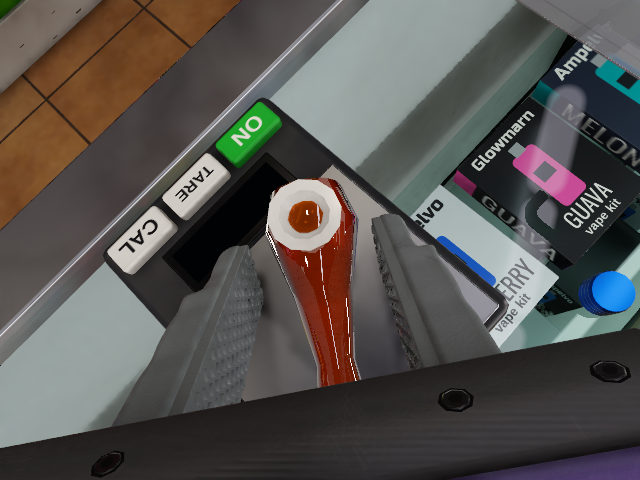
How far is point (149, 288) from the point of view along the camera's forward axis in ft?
0.70

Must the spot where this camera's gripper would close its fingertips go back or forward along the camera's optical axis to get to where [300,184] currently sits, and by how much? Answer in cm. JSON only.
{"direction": "back", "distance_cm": 1.8}

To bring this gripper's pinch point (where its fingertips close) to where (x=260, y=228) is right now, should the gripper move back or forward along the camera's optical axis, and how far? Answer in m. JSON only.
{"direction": "forward", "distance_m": 0.027}

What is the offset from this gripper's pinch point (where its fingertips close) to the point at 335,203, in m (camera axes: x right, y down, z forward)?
(0.007, -0.020, -0.022)

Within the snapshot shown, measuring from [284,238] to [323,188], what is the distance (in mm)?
22

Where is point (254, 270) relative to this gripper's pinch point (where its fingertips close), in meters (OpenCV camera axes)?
(-0.023, 0.004, -0.002)

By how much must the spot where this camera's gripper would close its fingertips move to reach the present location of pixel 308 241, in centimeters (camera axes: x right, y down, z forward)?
(-0.2, -0.7, -2.4)

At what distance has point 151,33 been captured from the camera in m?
1.45

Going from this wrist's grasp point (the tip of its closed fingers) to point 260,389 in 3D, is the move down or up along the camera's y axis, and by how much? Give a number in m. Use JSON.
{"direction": "down", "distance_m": 0.051}

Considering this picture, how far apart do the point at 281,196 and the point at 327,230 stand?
0.02 meters

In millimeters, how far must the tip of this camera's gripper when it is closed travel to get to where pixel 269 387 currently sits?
54

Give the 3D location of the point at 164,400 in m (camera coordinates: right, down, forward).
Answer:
(-0.032, 0.033, 0.098)

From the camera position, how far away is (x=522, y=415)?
61mm

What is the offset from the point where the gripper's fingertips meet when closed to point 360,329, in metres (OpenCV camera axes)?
(0.018, 0.028, 0.003)

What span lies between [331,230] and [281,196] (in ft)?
0.07

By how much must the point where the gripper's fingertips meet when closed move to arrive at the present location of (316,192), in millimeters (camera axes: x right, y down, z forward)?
(0, -24, -20)

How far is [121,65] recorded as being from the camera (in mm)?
1434

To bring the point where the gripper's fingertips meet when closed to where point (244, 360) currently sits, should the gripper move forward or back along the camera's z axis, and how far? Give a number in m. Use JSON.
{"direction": "back", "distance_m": 0.041}

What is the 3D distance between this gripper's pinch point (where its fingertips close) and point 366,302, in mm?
27

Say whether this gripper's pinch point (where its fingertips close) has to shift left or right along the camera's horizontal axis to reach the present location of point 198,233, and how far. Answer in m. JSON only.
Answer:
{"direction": "left", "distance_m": 0.053}
